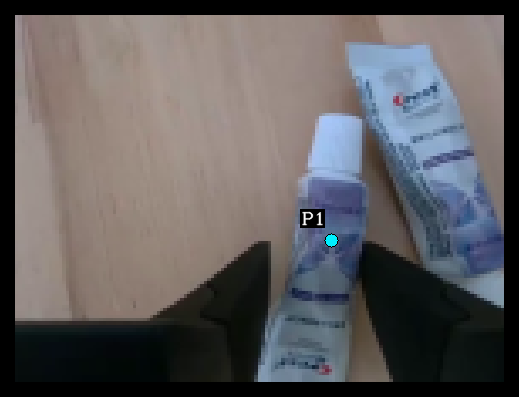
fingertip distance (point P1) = 0.5 in
